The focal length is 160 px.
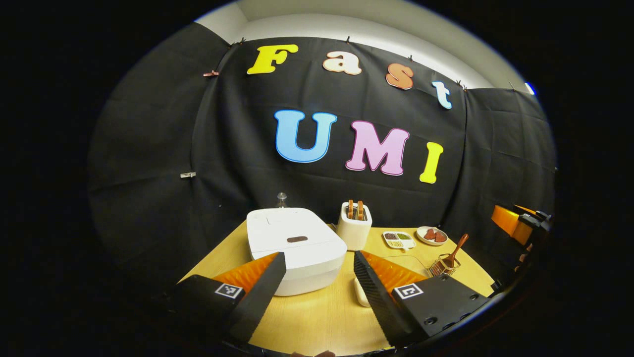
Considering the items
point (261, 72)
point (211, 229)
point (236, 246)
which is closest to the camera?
point (236, 246)

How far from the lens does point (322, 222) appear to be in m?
0.468

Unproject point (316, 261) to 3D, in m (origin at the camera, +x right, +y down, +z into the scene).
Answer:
(-0.002, 0.192, 0.299)

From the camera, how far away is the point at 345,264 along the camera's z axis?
1.709 feet

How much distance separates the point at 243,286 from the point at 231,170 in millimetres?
876

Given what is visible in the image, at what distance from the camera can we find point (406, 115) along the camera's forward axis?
76.5 cm

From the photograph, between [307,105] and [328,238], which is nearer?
[328,238]

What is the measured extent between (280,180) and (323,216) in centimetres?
33.8

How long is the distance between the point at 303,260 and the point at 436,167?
3.403 ft

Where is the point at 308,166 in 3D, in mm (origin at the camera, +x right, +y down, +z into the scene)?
(-49, -92, 845)

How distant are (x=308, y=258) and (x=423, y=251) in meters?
0.650

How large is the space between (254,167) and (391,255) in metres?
0.837

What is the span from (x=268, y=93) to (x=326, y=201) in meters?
0.774

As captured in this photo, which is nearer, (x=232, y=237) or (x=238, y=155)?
(x=232, y=237)

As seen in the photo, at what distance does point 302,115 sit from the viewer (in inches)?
30.66

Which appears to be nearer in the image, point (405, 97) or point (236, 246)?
point (236, 246)

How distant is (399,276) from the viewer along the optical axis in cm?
8.5

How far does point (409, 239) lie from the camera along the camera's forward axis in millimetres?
679

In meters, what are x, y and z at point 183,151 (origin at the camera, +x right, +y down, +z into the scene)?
(-0.757, -0.196, 0.639)

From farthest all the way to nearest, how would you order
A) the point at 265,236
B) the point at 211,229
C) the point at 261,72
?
the point at 211,229 → the point at 261,72 → the point at 265,236

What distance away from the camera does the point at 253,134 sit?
30.79 inches

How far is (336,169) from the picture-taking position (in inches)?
33.52

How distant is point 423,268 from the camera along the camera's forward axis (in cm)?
45.6
